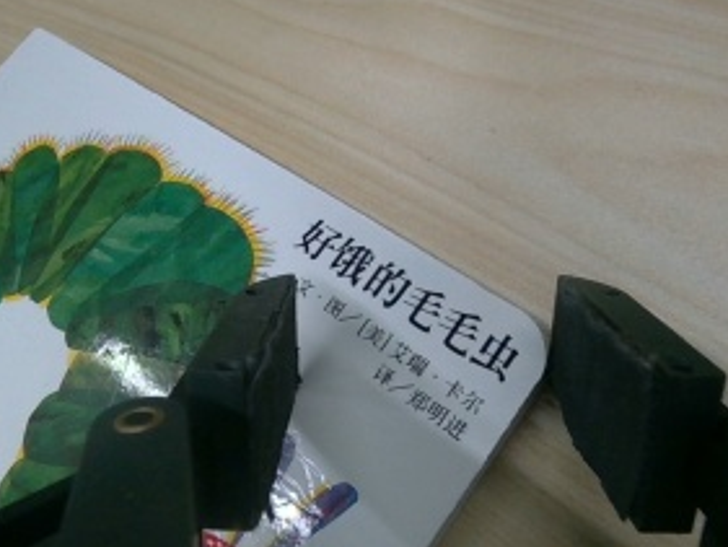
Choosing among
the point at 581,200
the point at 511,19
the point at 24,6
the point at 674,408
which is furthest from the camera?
the point at 24,6

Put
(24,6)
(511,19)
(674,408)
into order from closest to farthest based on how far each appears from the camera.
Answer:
(674,408), (511,19), (24,6)

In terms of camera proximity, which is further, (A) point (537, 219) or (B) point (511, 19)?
(B) point (511, 19)

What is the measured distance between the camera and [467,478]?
0.11m

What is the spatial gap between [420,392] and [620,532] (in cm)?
4.5

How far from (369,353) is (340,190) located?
45mm

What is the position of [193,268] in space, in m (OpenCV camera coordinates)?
(-0.045, -0.001, 0.149)

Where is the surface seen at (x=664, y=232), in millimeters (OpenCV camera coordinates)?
(63, -9, 117)

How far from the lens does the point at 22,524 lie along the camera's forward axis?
2.41 inches

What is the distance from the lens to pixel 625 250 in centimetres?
11.8

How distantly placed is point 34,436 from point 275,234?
3.13 inches

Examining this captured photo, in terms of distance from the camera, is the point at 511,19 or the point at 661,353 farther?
the point at 511,19

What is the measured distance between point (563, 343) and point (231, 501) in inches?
2.21

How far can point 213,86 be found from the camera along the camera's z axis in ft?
0.57

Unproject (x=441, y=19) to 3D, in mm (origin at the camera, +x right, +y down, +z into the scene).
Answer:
(22, -71, 157)

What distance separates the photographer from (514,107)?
0.14 m

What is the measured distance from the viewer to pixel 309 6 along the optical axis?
6.85 inches

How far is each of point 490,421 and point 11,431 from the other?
12.4 cm

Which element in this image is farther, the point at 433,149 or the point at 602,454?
the point at 433,149

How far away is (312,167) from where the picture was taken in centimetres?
15.1

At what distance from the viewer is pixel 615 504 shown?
0.08 meters

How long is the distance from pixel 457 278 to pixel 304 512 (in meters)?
0.06

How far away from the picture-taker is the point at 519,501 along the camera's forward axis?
4.21 inches
